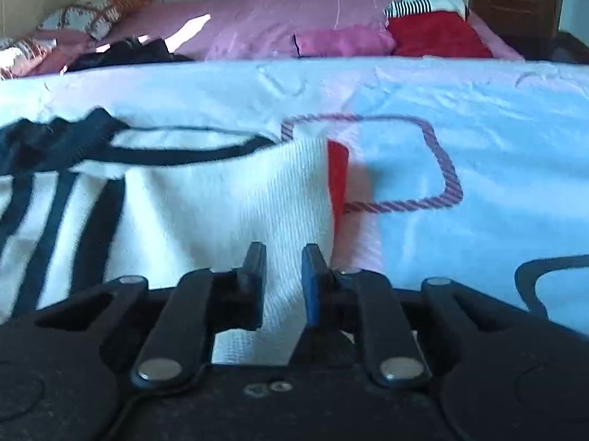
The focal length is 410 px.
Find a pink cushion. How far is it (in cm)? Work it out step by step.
Position in the image: (358, 41)
Edge pixels: (295, 43), (393, 40)
Size in the image = √((393 − 295)² + (43 − 40)²) = 98 px
Real size ≈ 27.0 cm
Distance = focal length × real size / size in the image = 410 × 27.0 / 98 = 113.0 cm
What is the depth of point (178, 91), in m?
0.370
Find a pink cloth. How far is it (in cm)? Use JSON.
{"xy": [257, 24], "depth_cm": 134.5}
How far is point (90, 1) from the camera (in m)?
1.713
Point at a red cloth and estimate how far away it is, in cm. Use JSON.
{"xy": [441, 34], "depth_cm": 110.5}
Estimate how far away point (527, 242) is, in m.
0.197
